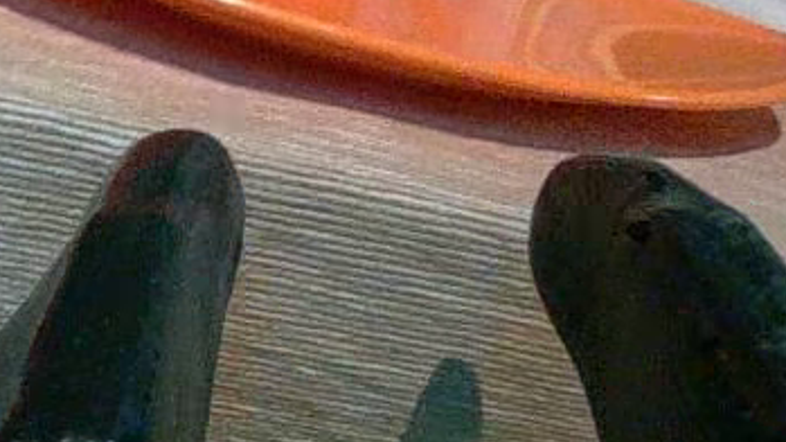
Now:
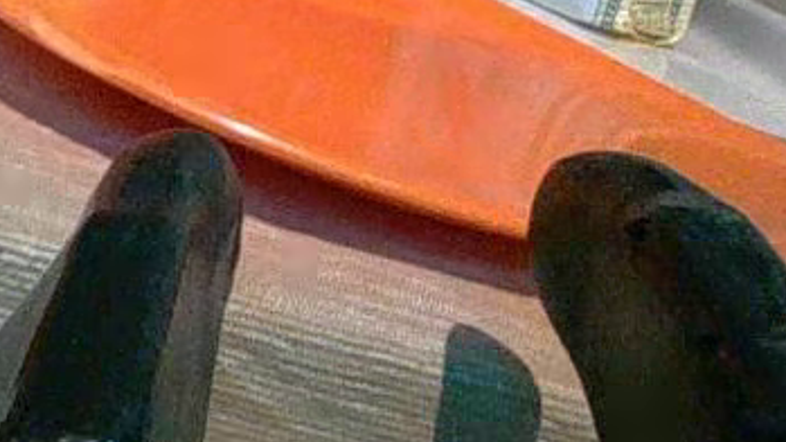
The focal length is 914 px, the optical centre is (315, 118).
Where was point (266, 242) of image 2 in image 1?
[215, 95]
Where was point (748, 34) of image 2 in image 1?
out of view
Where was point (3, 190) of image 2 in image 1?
out of view
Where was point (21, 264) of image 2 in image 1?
out of view
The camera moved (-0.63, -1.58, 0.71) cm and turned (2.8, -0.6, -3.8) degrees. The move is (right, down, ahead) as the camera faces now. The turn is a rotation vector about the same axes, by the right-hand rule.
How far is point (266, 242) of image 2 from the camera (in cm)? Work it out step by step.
Match in image 1: (215, 95)
Lens distortion: small
With the camera's turn undone = (215, 95) rotated by (-2.8, 0.6, 3.8) degrees = (225, 133)
Disparity in y = 133 - 242 = -109 px
Pixels from centre = 133 - 118 = 15 px
Depth = (focal length * move down - pixels from centre * move ahead) / disparity = (914 * (-1.58) - 15 * 0.71) / (-109) = (-1444.12 - 10.65) / (-109) = -1454.77 / (-109) = 13.3 cm
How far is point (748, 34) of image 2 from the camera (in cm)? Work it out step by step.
Match in image 1: out of view, so can't triangulate
Depth by eye ~ 50.1 cm
